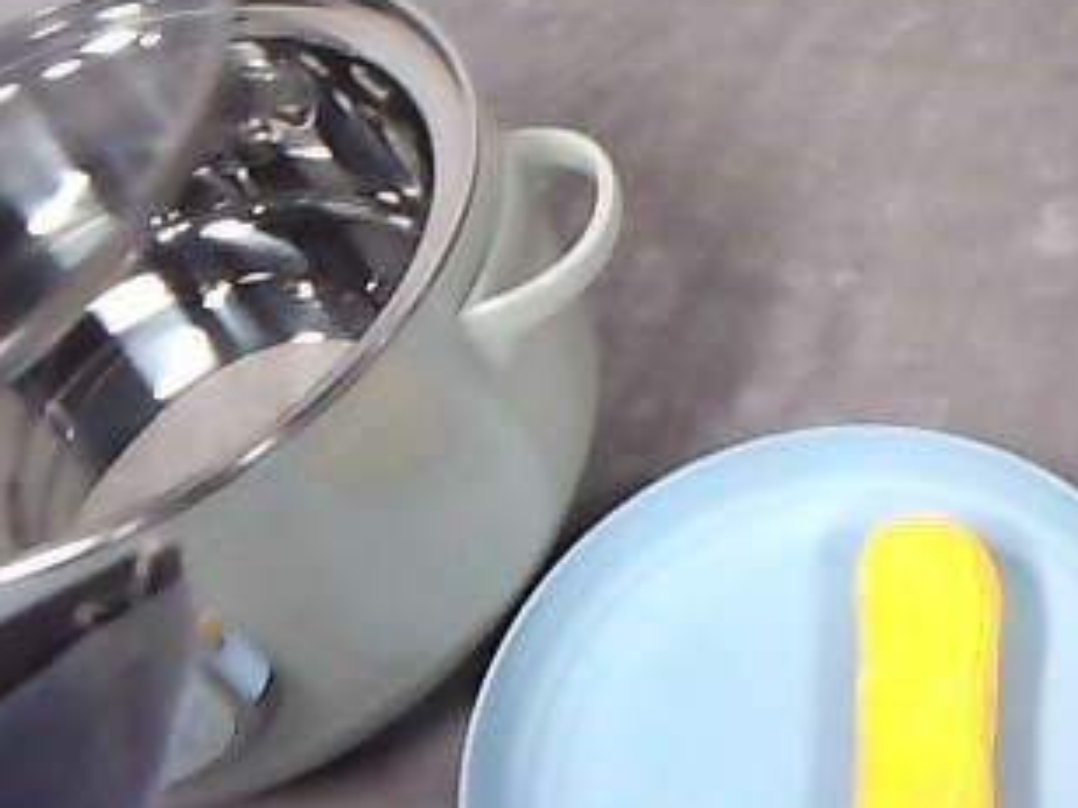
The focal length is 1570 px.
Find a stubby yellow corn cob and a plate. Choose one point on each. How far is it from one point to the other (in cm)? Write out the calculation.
Stubby yellow corn cob: pixel (929, 603), depth ≈ 41.3 cm
Plate: pixel (666, 708), depth ≈ 44.4 cm
Offset in the image plane ≈ 7.9 cm
Depth offset = 44.4 − 41.3 = 3.1 cm
Distance = √(offset in the image plane² + depth offset²) = √(7.9² + 3.1²) = 8.5 cm
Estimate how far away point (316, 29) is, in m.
0.482
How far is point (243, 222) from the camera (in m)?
0.522
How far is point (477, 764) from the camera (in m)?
0.424
